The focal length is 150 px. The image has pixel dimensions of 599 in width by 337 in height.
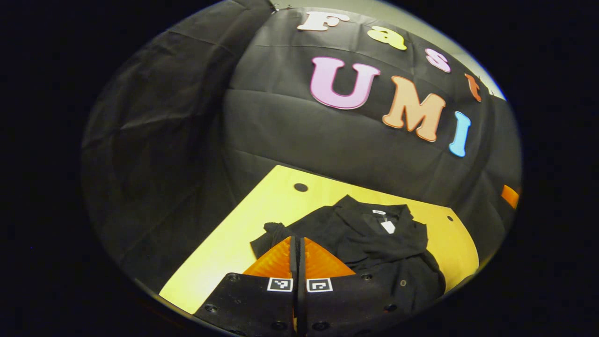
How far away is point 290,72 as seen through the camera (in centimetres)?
54.3

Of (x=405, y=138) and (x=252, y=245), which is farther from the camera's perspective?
(x=405, y=138)

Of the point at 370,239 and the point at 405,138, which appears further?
the point at 405,138

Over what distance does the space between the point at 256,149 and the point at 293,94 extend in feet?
1.17

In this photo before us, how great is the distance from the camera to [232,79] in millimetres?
575

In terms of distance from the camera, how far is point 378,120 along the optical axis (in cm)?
54.3

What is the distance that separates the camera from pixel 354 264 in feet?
0.76

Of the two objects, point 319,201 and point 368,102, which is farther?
point 368,102

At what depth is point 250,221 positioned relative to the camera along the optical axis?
0.30 metres

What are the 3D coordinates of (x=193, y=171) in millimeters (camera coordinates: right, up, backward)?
(-482, -5, -549)

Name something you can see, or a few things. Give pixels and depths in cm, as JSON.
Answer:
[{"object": "yellow wooden table", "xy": [244, 224], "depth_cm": 28.8}, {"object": "black collared garment", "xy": [374, 244], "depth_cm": 27.5}, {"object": "black cloth wall", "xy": [290, 135], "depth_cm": 66.2}]

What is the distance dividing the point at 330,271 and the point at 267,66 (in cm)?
81.7

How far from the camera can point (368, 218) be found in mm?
400

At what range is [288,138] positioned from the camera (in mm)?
670

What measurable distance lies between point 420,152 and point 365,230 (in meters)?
0.54

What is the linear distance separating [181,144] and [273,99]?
0.45 meters

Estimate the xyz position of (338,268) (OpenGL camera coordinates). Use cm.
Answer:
(2.6, -7.4, -7.5)

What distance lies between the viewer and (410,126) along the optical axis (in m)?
0.51
